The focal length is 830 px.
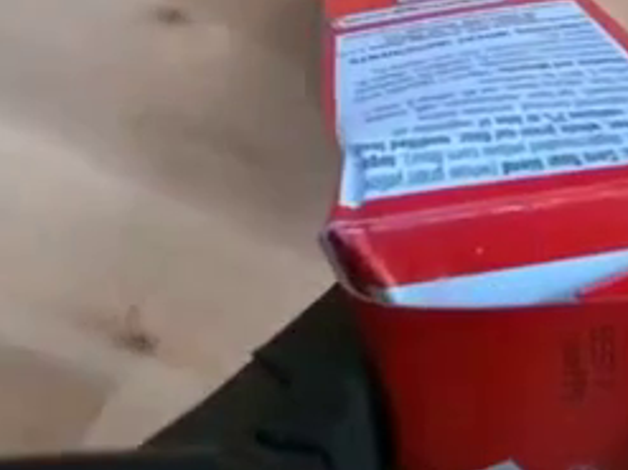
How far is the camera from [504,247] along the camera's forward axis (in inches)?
2.70

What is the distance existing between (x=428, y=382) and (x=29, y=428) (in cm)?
19.2

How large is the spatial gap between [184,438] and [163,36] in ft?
0.45

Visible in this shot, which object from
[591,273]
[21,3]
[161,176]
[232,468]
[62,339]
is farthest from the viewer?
[62,339]

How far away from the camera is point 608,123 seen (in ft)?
0.25

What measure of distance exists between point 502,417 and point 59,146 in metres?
0.15

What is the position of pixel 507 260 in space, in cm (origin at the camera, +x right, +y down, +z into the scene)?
(1.6, 0.2, 6.9)

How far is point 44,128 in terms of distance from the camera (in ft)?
0.64

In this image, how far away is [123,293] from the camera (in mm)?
220

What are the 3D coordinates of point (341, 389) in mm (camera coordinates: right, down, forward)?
(3, 13, 71)

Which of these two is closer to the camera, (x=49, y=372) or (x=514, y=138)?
(x=514, y=138)

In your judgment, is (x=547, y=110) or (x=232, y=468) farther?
(x=547, y=110)

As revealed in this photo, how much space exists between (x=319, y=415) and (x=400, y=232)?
0.63 inches

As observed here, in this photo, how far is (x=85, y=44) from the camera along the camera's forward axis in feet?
0.61

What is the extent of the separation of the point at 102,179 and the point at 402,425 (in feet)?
0.47

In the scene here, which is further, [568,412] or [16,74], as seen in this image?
[16,74]

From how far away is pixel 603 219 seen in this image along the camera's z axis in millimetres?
67

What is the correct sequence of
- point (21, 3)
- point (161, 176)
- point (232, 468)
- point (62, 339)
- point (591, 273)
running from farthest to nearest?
point (62, 339), point (161, 176), point (21, 3), point (591, 273), point (232, 468)

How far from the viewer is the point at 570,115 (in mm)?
79

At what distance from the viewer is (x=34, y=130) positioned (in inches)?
7.74

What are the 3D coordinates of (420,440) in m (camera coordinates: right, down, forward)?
(0.010, 0.019, 0.077)

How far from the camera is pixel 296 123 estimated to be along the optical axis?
0.647ft

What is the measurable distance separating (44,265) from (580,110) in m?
0.16
